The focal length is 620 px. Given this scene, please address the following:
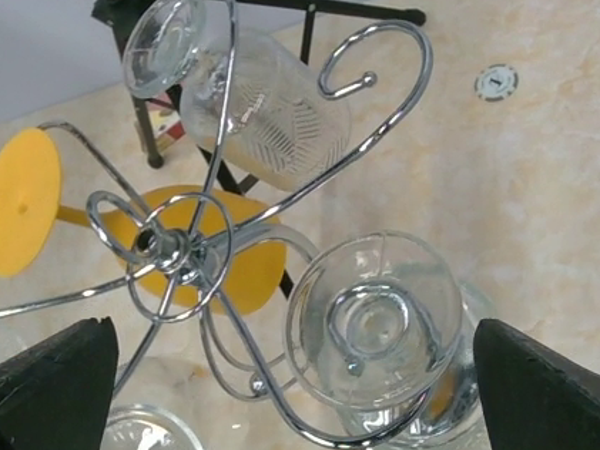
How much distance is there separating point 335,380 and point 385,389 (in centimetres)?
1.7

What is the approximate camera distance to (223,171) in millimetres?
499

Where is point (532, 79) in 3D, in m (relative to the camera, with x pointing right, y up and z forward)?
(0.217, 0.136, 0.575)

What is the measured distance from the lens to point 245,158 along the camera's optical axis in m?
0.32

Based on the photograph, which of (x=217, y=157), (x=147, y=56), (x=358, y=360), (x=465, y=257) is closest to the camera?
(x=358, y=360)

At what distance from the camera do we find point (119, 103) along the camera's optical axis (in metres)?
0.87

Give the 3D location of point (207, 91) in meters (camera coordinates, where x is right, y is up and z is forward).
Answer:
(-0.043, 0.062, 0.290)

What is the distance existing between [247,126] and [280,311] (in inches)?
12.97

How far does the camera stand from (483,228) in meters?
0.54

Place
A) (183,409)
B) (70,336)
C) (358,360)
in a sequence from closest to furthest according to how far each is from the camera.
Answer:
(70,336)
(358,360)
(183,409)

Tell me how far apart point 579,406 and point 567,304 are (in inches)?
16.81

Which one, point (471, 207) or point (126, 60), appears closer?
point (126, 60)

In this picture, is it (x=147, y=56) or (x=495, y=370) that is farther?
(x=147, y=56)

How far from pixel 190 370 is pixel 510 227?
34.4 centimetres

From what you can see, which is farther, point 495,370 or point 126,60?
point 126,60

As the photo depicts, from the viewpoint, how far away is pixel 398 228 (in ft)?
1.91

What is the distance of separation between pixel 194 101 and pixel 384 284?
15.5 centimetres

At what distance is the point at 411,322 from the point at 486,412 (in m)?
0.04

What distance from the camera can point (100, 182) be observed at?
818 millimetres

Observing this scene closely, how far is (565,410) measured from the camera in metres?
0.10

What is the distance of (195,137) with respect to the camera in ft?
1.05

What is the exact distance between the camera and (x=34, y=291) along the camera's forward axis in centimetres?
79.5

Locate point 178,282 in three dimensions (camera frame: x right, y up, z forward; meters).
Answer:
(-0.050, -0.024, 0.254)
